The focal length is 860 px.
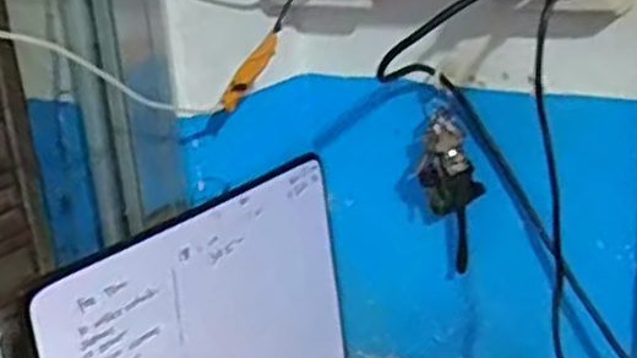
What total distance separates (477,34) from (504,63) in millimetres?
39

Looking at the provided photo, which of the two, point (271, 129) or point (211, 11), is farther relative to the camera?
point (271, 129)

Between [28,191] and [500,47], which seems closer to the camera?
[500,47]

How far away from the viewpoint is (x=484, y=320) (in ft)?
3.160

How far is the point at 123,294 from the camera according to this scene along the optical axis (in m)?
0.806

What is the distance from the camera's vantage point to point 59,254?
3.354 ft

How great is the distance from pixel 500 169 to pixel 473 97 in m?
0.078

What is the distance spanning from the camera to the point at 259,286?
945mm

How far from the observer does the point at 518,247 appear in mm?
895

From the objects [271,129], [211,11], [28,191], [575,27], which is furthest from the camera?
[28,191]

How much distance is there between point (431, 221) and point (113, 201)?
0.335 meters

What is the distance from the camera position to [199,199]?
0.874 meters

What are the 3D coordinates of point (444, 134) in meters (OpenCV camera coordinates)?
(0.127, -0.045, 0.867)

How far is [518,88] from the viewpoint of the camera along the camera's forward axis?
84.2 cm

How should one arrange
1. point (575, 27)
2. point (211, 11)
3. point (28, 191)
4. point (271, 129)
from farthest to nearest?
point (28, 191), point (271, 129), point (211, 11), point (575, 27)

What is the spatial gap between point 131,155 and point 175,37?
11.7 cm

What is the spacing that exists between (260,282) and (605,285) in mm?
365

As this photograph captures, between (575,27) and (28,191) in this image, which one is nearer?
(575,27)

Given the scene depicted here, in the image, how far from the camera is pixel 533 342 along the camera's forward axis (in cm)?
93.4

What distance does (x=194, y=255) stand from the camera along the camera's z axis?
0.862m

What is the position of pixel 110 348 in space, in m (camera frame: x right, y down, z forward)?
(-0.186, 0.153, 0.798)

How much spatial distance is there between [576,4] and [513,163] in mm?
184

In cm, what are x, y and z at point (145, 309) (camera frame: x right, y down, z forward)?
(-16.1, 12.2, 82.5)
